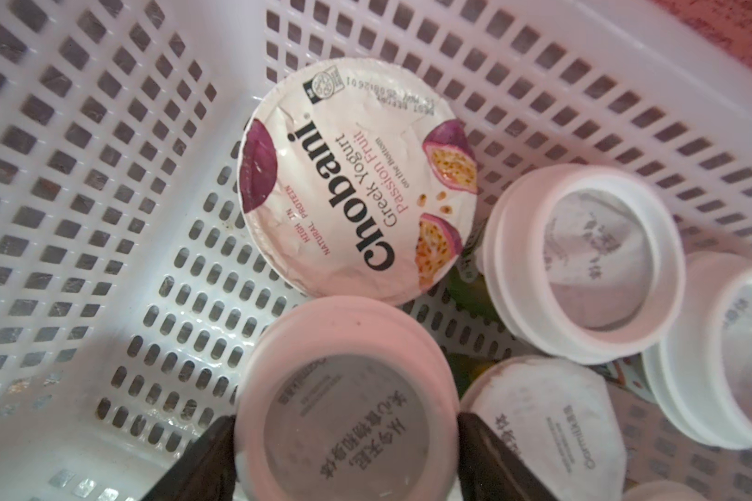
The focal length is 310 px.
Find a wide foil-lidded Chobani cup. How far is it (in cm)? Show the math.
Location: (356, 176)
Edges: (239, 167), (477, 191)
Size in the image = √((477 − 239)² + (191 − 167)²) = 239 px
True size ≈ 9.5 cm
Distance = focal length × true size ÷ size in the image = 310 × 9.5 ÷ 239 = 12.3 cm
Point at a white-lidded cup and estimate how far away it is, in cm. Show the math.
Location: (381, 450)
Edges: (237, 418), (456, 418)
Size in the image = 456 − 237 = 219 px
True size ≈ 6.0 cm
Distance = focal length × true size ÷ size in the image = 310 × 6.0 ÷ 219 = 8.5 cm
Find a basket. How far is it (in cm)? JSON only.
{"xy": [94, 294], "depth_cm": 14.2}
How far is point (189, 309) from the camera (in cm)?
16.4
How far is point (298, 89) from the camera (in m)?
0.123
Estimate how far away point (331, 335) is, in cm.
8.6
